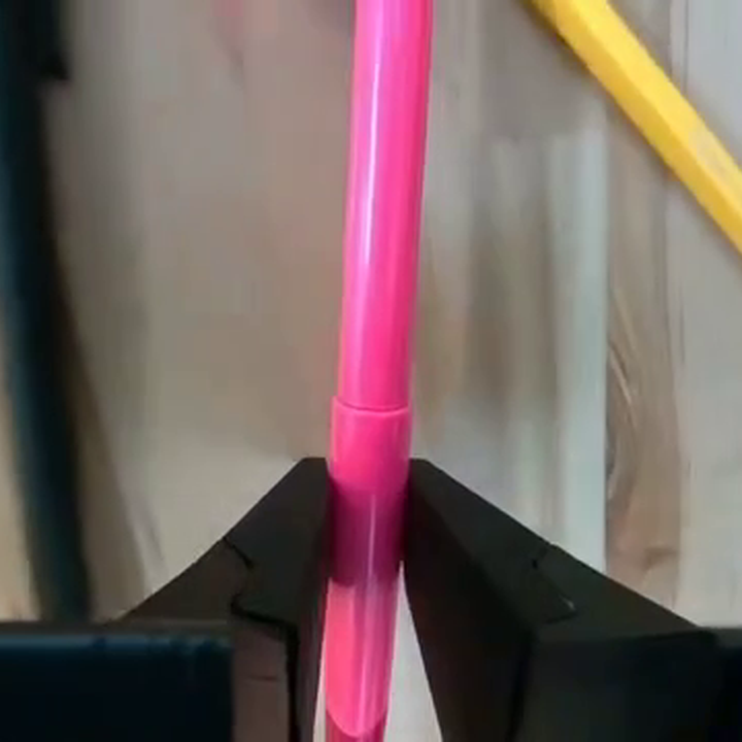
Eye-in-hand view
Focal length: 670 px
### In the gripper frame, how far must I translate up or down so I'm aligned with the pink pen, in cm?
up by 2.3

### How far into the scene is the pink pen, counting from the camera, in cm? Just the number.
9.0

### How far should you strafe to line up with the pink pen, in cm?
left by 0.4

